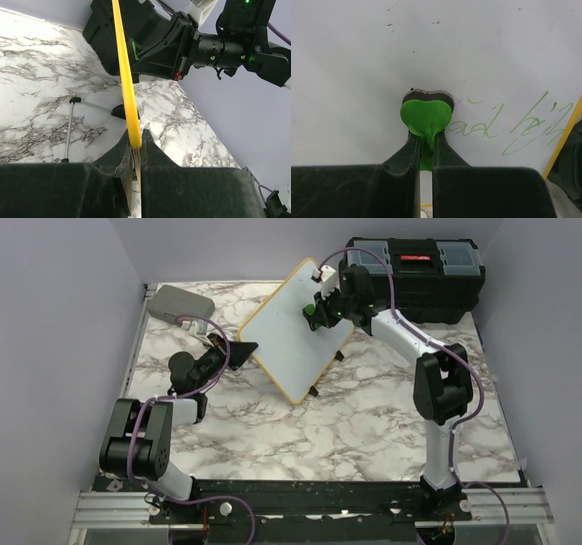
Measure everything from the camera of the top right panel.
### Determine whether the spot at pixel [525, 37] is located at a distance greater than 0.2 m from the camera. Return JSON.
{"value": false}

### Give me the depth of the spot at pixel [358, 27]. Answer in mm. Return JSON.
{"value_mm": 98}

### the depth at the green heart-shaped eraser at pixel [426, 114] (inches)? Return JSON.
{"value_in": 4.7}

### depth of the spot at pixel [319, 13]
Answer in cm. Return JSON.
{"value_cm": 9.4}

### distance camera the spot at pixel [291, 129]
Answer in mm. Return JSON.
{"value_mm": 147}

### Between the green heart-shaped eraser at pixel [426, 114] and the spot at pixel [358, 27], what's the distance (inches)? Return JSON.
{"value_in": 2.5}

